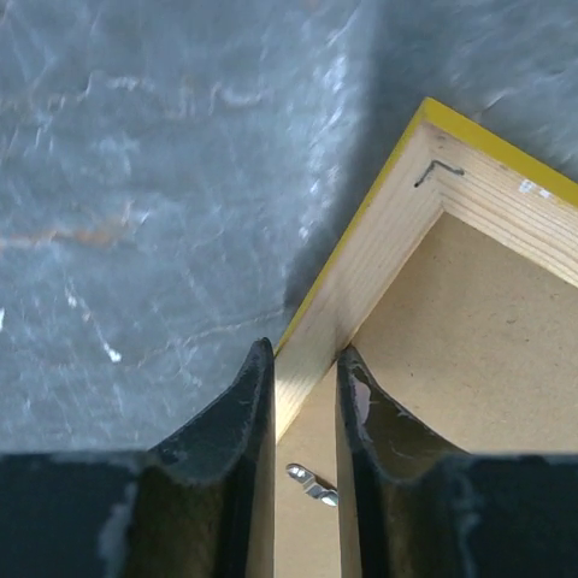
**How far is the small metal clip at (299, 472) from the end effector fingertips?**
6.5 cm

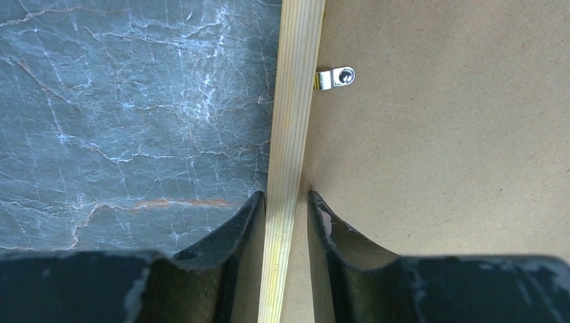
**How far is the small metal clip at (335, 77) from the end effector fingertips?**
6.4 cm

